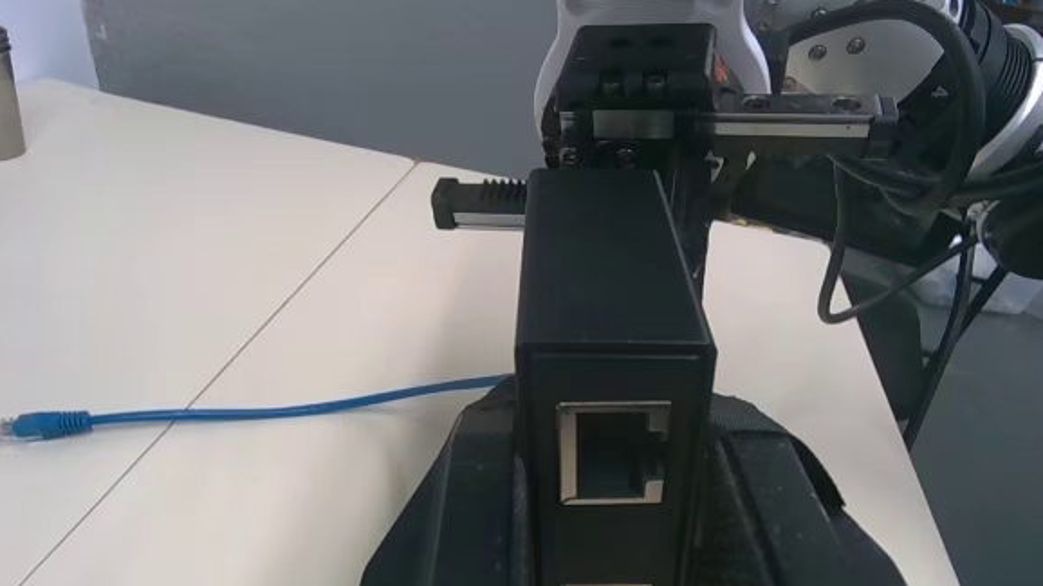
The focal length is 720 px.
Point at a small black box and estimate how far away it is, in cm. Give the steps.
Pixel: (612, 433)
Opposite edges: (518, 424), (704, 424)
Size in the image = 704 - 518 = 186 px
True size ≈ 1.9 cm
Depth = focal length * true size / size in the image = 720 * 1.9 / 186 = 7.4 cm
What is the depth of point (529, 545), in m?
0.08
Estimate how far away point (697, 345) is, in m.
0.07
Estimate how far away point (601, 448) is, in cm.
7.5
